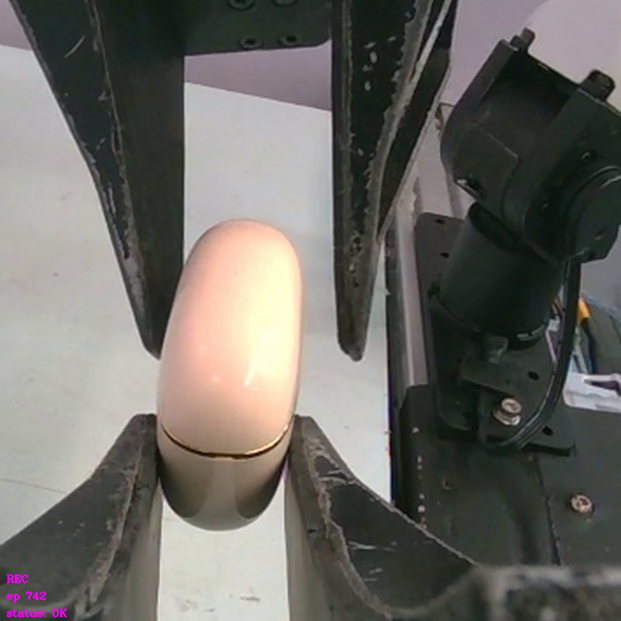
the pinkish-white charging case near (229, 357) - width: 0.02 metres
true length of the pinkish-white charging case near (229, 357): 0.05 metres
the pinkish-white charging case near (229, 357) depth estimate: 0.11 metres
